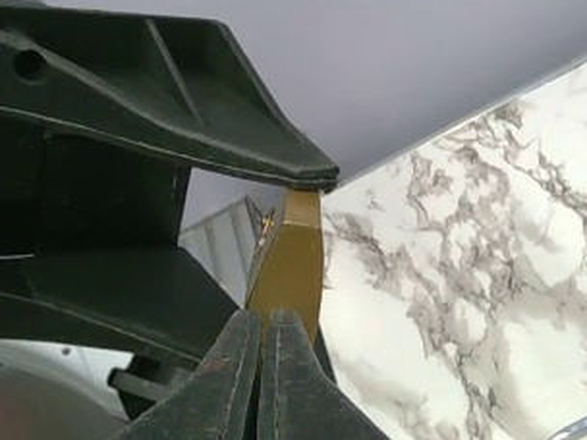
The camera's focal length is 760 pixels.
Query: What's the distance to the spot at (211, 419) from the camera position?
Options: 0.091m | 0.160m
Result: 0.091m
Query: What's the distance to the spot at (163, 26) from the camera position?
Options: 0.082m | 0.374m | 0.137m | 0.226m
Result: 0.226m
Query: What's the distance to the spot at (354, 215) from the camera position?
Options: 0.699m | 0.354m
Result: 0.699m
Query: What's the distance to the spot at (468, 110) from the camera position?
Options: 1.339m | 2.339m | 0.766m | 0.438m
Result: 0.766m
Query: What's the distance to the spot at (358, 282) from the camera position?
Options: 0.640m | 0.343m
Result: 0.640m
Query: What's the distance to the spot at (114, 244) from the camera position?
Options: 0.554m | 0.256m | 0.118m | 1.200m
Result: 0.256m
